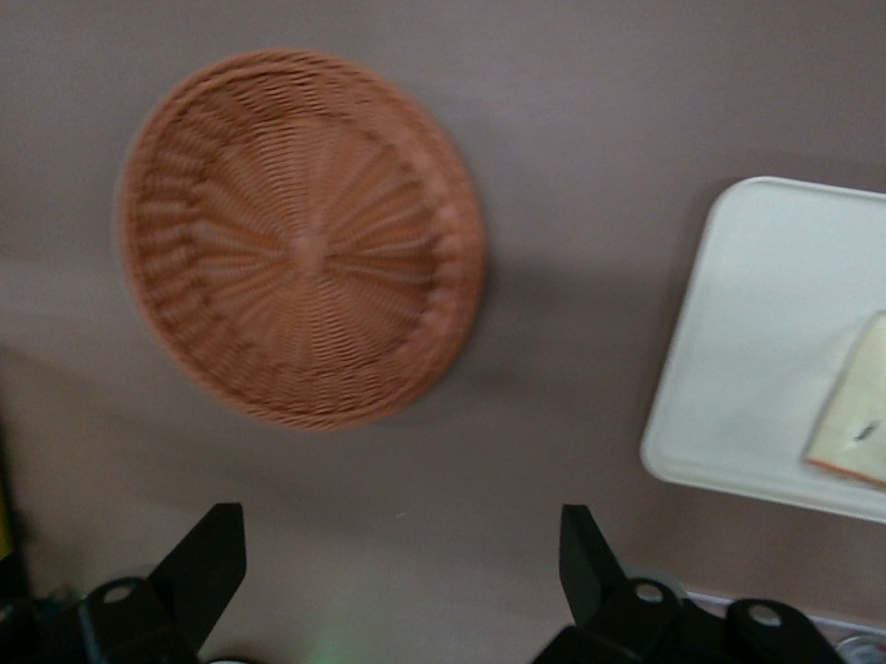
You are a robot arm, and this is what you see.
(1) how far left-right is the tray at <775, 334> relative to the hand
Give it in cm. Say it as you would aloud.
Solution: Right twenty-eight centimetres.
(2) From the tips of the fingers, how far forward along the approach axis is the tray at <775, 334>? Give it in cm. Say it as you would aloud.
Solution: Twenty-eight centimetres.
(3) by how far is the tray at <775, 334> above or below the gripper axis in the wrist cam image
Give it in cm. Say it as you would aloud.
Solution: Up one centimetre.
